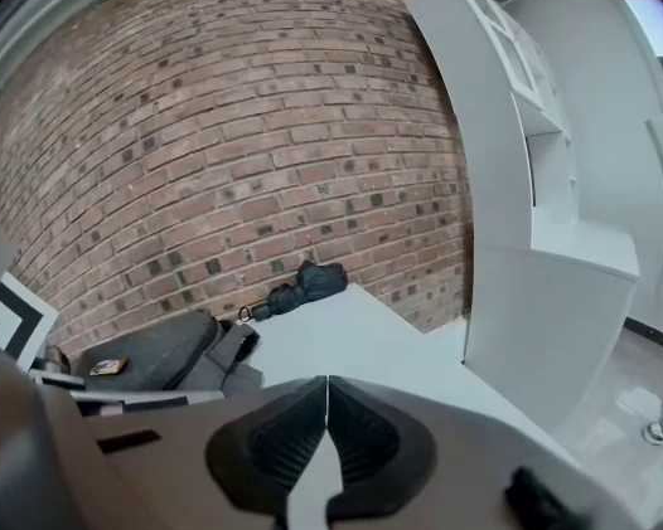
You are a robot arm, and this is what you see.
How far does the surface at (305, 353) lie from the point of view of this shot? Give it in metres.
about 0.327 m
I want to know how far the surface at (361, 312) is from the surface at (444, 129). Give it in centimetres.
about 80.4 cm
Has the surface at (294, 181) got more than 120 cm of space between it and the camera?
no
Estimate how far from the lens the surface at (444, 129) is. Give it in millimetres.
about 633 mm
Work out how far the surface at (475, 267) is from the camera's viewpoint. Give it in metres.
about 0.709 m
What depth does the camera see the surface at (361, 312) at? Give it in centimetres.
about 41.1 cm
